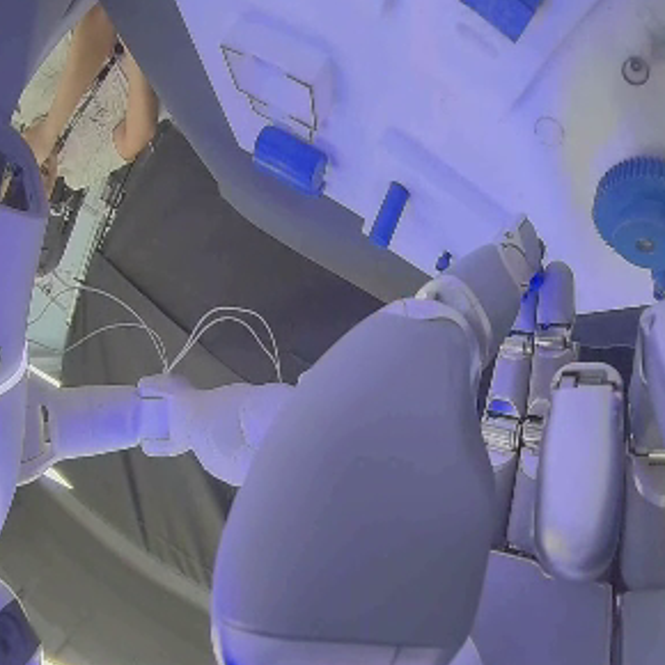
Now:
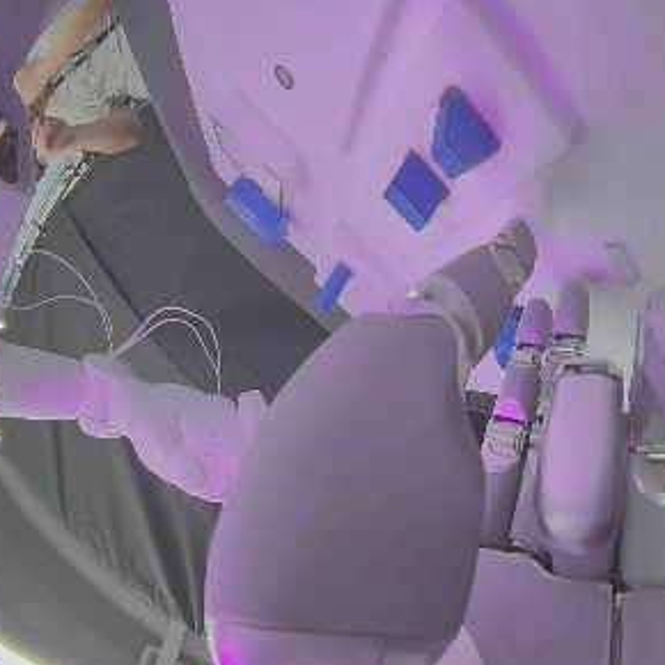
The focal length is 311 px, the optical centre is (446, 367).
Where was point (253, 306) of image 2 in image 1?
[302, 297]
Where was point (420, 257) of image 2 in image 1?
[503, 126]
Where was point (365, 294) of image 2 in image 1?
[427, 217]
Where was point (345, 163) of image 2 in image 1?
[392, 25]
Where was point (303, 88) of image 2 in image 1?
out of view
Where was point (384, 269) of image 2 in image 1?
[451, 170]
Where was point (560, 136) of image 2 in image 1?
out of view
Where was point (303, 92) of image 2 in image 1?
out of view
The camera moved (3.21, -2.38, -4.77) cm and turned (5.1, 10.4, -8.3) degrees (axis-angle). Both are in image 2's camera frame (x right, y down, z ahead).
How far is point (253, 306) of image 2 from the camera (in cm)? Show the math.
Match in image 1: (302, 297)
Lens distortion: too large to triangulate
Estimated depth ≈ 110.4 cm
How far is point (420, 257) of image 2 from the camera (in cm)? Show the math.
Match in image 1: (503, 126)
Lens distortion: too large to triangulate
Estimated depth ≈ 20.0 cm
